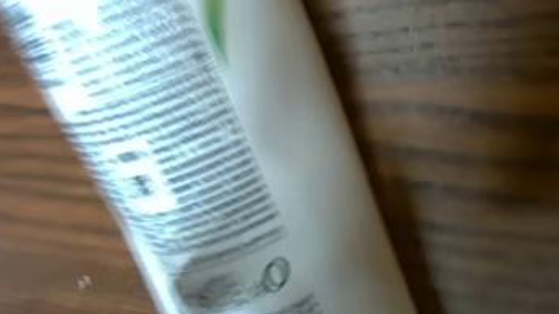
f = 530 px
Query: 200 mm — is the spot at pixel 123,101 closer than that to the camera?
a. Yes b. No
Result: a.
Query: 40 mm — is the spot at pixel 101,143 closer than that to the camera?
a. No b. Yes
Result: a.
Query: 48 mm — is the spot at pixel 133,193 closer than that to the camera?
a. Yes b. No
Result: b.
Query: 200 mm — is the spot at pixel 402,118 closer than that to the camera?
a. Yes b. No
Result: a.
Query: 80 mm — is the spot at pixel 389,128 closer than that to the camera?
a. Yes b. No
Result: b.
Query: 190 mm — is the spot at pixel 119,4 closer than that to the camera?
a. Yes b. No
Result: a.
